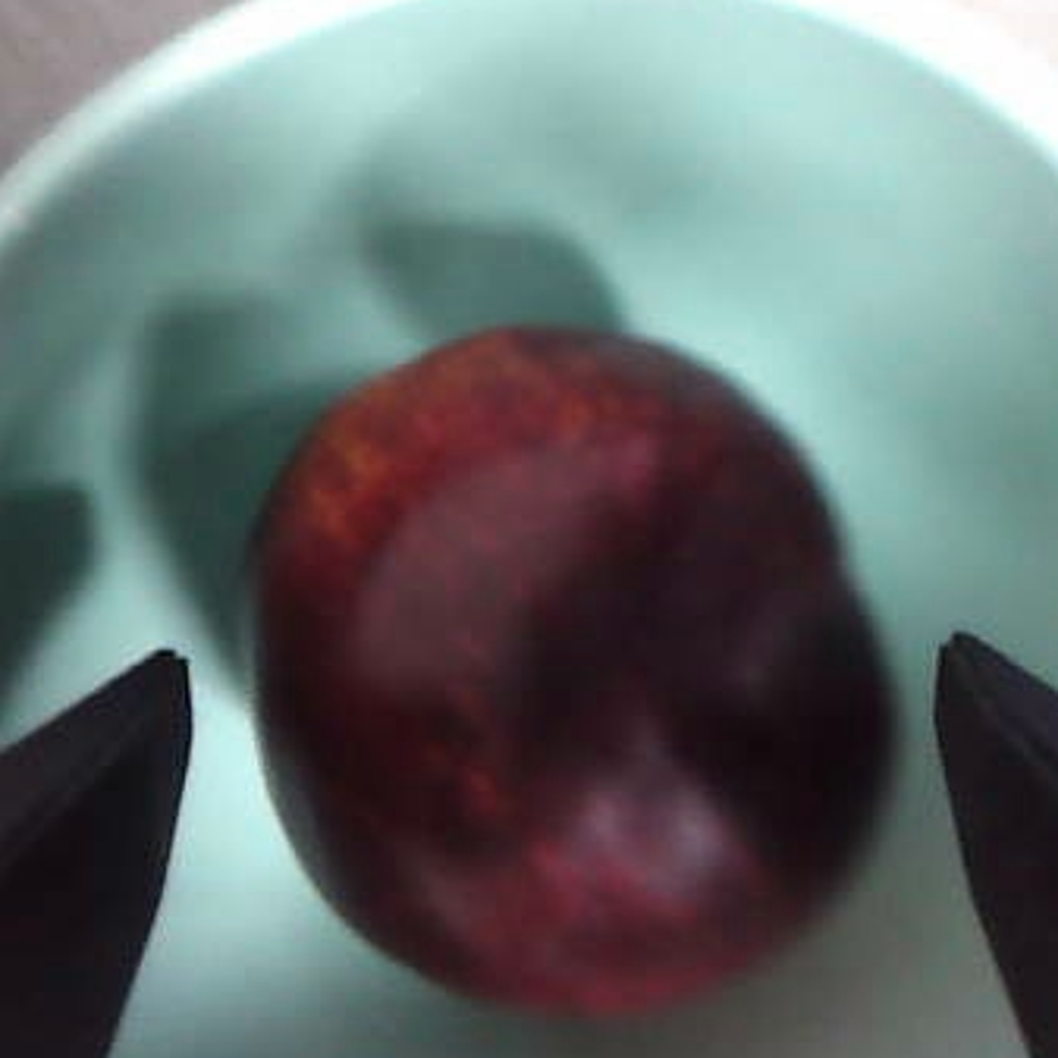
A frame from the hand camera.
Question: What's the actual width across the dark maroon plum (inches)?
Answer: Approximately 2.0 in

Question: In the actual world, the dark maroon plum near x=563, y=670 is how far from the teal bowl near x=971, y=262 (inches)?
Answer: Approximately 2.2 in

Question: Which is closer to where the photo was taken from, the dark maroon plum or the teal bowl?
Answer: The dark maroon plum

